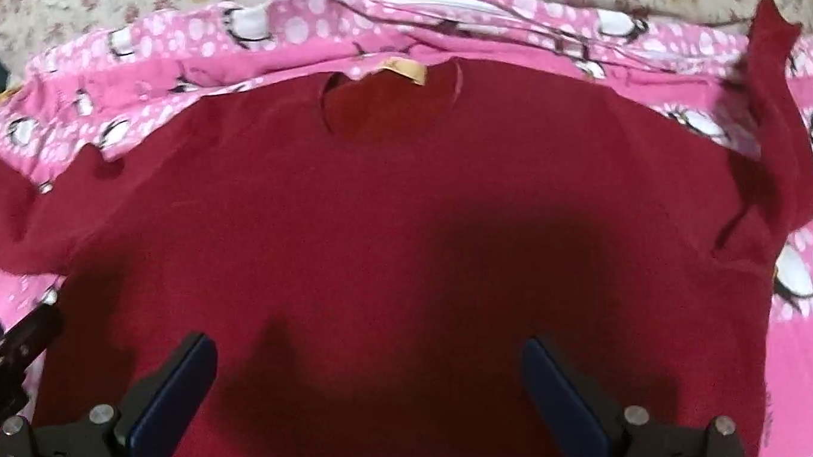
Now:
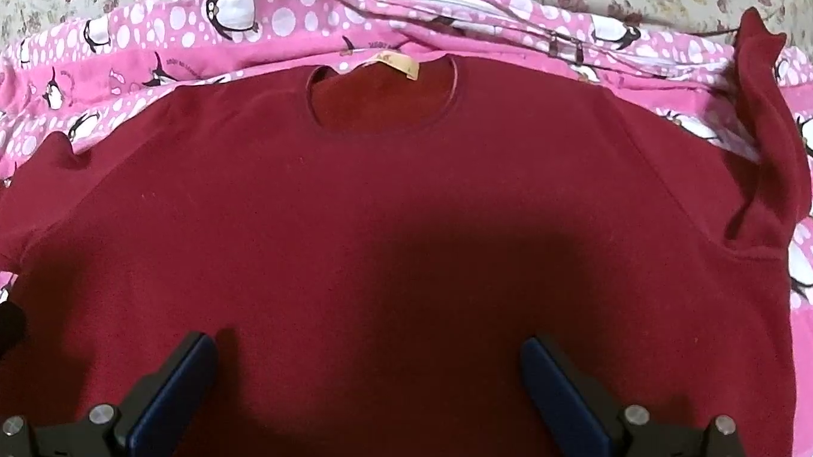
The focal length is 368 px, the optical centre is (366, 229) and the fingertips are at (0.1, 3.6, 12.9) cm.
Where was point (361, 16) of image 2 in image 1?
[370, 21]
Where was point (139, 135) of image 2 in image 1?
[168, 144]
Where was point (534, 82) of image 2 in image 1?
[536, 84]
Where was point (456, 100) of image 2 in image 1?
[459, 104]
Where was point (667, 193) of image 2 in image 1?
[659, 197]
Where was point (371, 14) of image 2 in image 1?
[379, 19]
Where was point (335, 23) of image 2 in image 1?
[346, 29]
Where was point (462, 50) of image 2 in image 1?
[468, 51]
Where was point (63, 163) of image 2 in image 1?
[98, 171]
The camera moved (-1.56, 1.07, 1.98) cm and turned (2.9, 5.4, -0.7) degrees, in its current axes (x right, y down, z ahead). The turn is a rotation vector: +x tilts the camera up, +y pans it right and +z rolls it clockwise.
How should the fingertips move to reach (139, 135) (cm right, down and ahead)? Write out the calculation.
Same point in image 1: (168, 144)
Lens distortion: too large to triangulate
Depth by eye ~ 21.7 cm
Right of the camera ~ -15.9 cm
Down from the camera ~ -6.6 cm
Offset = (right, down, depth) - fingertips = (-15.9, -6.6, 21.7) - (0.1, 3.6, 12.9) = (-16.0, -10.2, 8.8) cm
Between the fingers? no
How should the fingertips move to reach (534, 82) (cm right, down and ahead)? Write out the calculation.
Same point in image 1: (536, 84)
Lens distortion: noticeable, but triangulation still works here
With the camera's turn undone = (536, 84) rotated by (-2.9, -5.4, 0.7) degrees = (495, 112)
Parallax in x = 495 - 534 = -39 px
Pixels from centre = 495 - 366 = 129 px
Depth = (focal length * move right - pixels from centre * move ahead) / parallax = (368 * (-1.56) - 129 * 1.98) / (-39) = (-574.08 - 255.42) / (-39) = -829.5 / (-39) = 21.3 cm
Right of the camera ~ 11.3 cm
Down from the camera ~ -9.8 cm
Offset = (right, down, depth) - fingertips = (11.3, -9.8, 21.3) - (0.1, 3.6, 12.9) = (11.2, -13.4, 8.4) cm
Between the fingers? no
